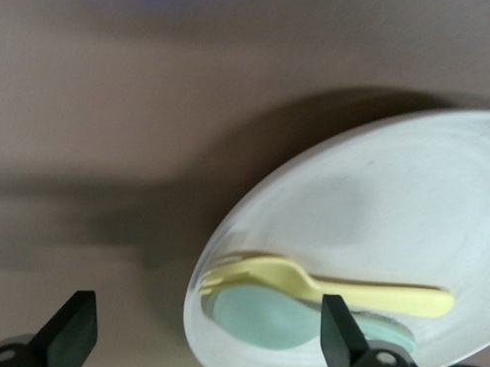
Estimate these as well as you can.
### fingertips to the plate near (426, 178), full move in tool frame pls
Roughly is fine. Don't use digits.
Right: ten centimetres, up: six centimetres, forward: two centimetres

